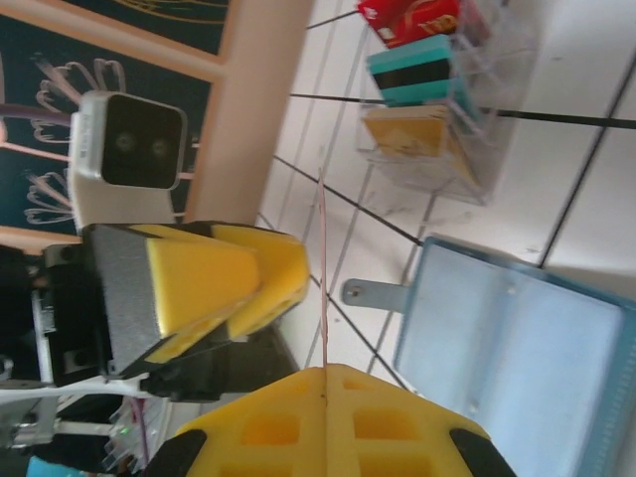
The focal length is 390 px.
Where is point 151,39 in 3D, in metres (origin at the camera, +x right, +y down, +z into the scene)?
(-0.255, -0.312, 0.596)

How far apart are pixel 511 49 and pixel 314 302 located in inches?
11.83

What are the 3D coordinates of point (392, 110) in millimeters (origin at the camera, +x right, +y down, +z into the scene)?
(50, -89, 265)

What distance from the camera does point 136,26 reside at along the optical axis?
0.58 metres

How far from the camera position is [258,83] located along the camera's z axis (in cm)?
66.4

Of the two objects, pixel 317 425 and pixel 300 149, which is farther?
pixel 300 149

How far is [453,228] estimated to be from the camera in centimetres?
26.7

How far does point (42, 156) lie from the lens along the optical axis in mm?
588

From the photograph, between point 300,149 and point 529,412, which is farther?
point 300,149

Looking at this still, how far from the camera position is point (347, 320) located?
371 mm

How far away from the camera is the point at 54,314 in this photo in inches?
6.33

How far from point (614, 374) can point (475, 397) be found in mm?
76

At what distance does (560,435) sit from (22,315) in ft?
0.80

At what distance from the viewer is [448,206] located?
275 millimetres

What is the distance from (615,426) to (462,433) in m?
0.14

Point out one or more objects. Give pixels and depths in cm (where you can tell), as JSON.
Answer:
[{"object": "clear stand", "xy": [447, 149]}, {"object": "slate-blue card holder", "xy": [517, 358], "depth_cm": 19.9}]

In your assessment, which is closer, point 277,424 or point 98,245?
point 277,424

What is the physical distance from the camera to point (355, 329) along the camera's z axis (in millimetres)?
357
